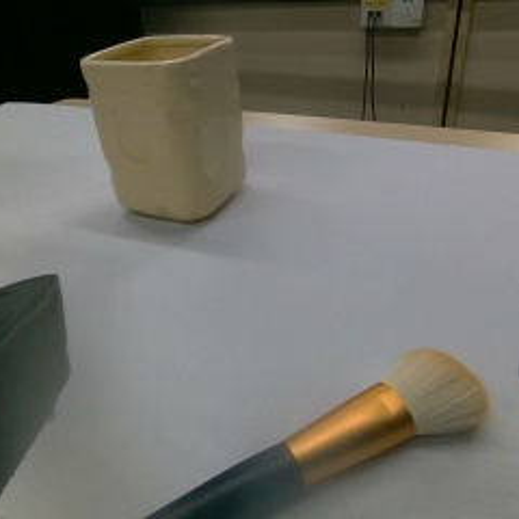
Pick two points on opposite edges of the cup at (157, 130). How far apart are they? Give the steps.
Actual size ~ 9.6 cm
Endpoints: (100, 142), (240, 114)
Size in the image = sqrt((240 - 100)**2 + (142 - 114)**2) = 143 px
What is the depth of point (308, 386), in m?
0.20
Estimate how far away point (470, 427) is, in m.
0.17
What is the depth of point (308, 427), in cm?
17.3
